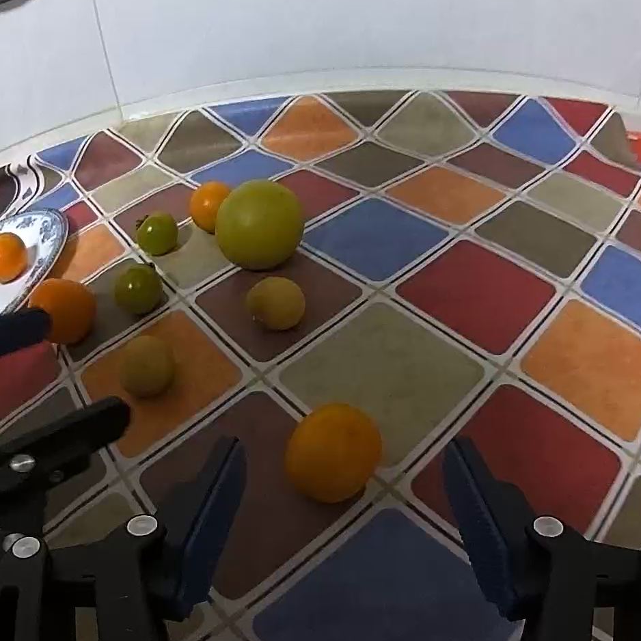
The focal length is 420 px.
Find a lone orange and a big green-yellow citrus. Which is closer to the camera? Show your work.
Lone orange: pixel (333, 451), depth: about 13.4 cm
Big green-yellow citrus: pixel (260, 225), depth: about 21.1 cm
Comparison: 13.4 < 21.1
Closer: lone orange
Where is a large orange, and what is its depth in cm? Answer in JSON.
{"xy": [65, 308], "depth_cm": 18.8}
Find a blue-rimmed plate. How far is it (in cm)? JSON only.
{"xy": [47, 233], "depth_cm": 28.1}
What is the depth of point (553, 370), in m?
0.180
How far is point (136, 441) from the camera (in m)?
0.165
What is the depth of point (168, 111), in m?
0.357
